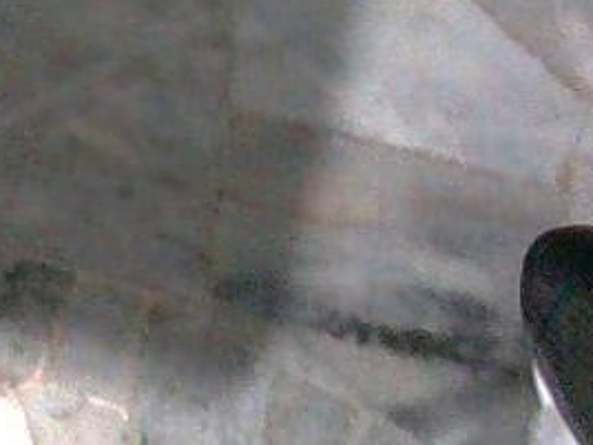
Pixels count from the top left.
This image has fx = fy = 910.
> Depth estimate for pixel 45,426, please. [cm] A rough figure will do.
63 cm
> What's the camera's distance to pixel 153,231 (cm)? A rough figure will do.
67 cm
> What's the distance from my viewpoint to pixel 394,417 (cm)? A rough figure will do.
65 cm
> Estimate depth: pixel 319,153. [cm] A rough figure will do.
70 cm
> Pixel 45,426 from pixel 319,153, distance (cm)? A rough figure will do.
29 cm
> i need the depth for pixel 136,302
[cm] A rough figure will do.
66 cm
